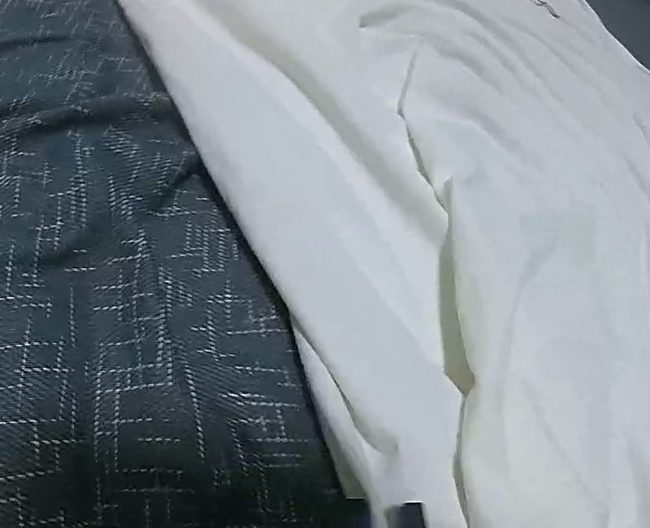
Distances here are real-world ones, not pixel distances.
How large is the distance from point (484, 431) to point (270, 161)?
0.376ft

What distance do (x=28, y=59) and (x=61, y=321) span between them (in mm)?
115

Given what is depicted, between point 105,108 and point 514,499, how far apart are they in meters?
0.193

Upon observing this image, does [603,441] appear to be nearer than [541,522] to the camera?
No

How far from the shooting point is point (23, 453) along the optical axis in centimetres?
9.8

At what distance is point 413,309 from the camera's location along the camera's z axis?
16.0 centimetres

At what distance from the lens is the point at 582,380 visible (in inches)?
7.25

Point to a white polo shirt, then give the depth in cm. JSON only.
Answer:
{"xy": [418, 161], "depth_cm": 19.9}

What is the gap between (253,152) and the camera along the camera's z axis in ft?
0.541

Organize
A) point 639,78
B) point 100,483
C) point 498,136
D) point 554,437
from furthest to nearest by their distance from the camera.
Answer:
point 639,78 → point 498,136 → point 554,437 → point 100,483

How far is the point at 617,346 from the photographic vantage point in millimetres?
209

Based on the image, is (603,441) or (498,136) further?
(498,136)

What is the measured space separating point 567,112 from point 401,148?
191mm

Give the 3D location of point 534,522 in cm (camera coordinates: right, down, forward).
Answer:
(6.8, 8.2, 13.2)

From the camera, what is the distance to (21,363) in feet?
0.357

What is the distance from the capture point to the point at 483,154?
9.01 inches

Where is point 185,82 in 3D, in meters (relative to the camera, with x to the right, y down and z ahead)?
(-0.053, -0.071, 0.172)

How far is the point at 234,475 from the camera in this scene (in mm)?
119
